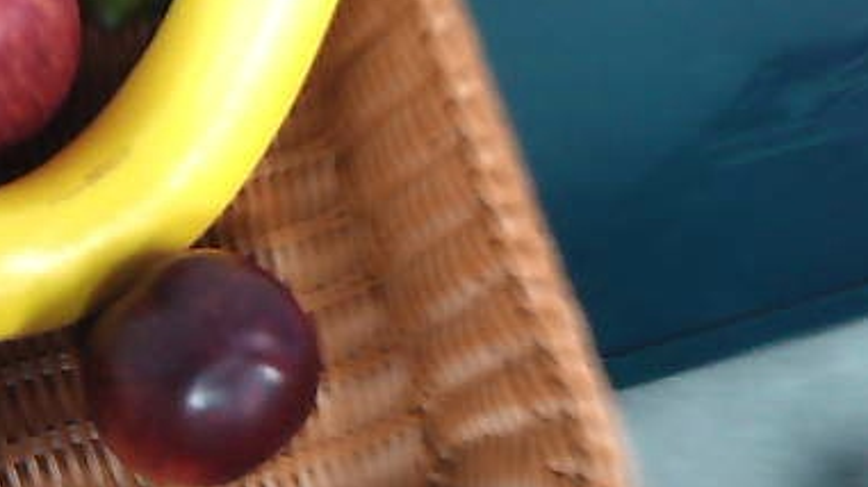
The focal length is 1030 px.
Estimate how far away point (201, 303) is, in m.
0.247
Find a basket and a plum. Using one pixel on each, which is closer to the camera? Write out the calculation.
Basket: at (536, 485), depth ≈ 27.8 cm
Plum: at (206, 367), depth ≈ 24.4 cm
Compare the depths: 24.4 < 27.8
Closer: plum
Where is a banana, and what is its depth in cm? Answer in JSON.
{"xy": [128, 142], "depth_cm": 27.6}
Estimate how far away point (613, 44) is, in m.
0.372
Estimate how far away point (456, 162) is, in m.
0.288
